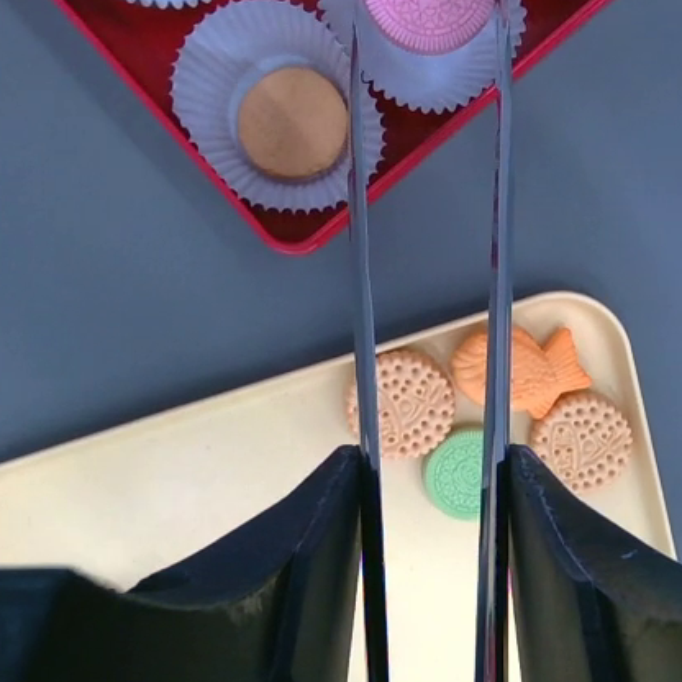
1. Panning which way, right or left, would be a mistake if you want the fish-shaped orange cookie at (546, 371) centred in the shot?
left
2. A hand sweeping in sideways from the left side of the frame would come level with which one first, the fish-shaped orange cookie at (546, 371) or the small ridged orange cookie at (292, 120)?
the small ridged orange cookie
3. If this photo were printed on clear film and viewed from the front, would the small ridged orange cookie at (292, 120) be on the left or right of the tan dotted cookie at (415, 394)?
left
